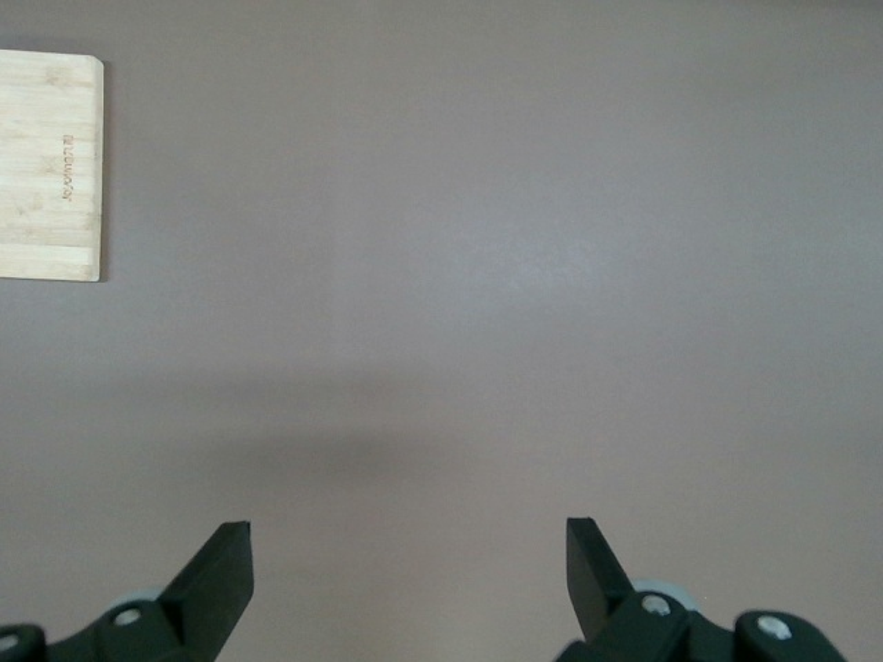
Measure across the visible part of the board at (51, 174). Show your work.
True span ≈ 23.7 cm
Endpoints: (51, 54), (51, 279)
Apparent span = 279 − 54 = 225 px
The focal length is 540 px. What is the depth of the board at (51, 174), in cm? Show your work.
Depth = focal length × true span ÷ apparent span = 540 × 23.7 ÷ 225 = 56.9 cm
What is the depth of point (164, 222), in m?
0.58
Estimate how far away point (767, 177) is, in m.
0.59
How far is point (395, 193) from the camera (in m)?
0.59
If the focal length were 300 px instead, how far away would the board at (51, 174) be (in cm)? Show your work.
Depth = focal length × true span ÷ apparent span = 300 × 23.7 ÷ 225 = 31.6 cm
